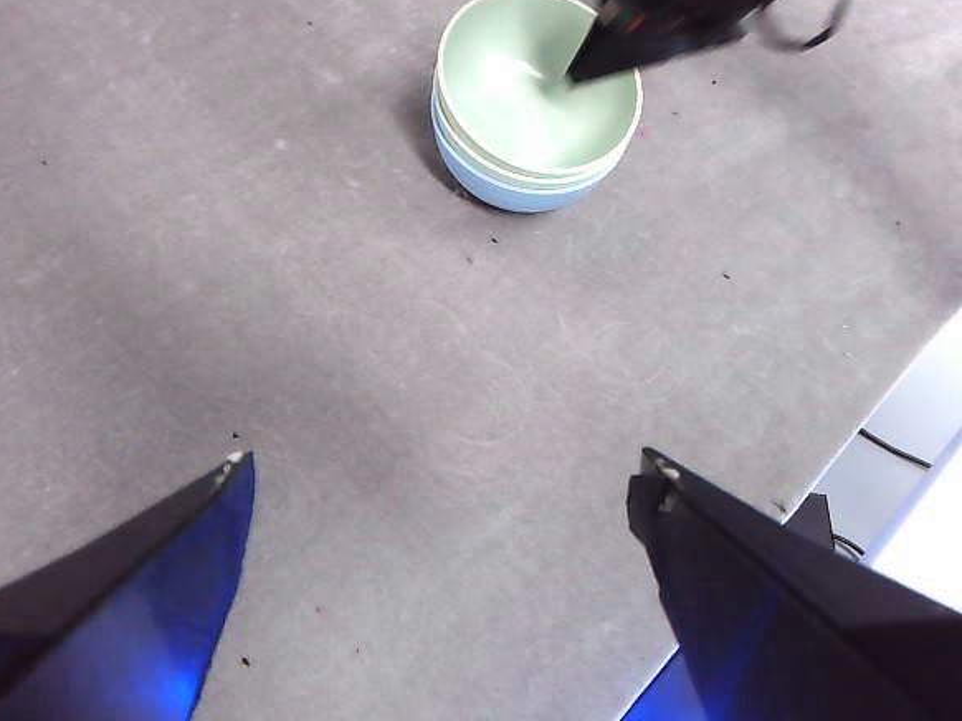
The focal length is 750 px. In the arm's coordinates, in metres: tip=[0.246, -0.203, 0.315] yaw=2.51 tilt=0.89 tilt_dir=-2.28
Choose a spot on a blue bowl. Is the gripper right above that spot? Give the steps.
Blue bowl: pixel (508, 195)
Where the gripper would land: (399, 669)
Offset right in the image ≈ 0.063 m
Offset up in the image ≈ 0.276 m
Image right, in the arm's axes = (cos(yaw), sin(yaw)) = (cos(2.51), sin(2.51)) = (-0.807, 0.590)
Image up, in the arm's axes = (-sin(yaw), cos(yaw)) = (-0.590, -0.807)
Move = offset right · image right + offset up · image up = 0.063 · (-0.807, 0.590) + 0.276 · (-0.590, -0.807) = (-0.214, -0.186) m
Goal = tip + move = (0.246, -0.203) + (-0.214, -0.186) = (0.032, -0.389) m
Distance to move = √((-0.214)² + (-0.186)²) = 0.284 m
Lined up (within 0.02 m)? 0.284 ≥ 0.02, so no
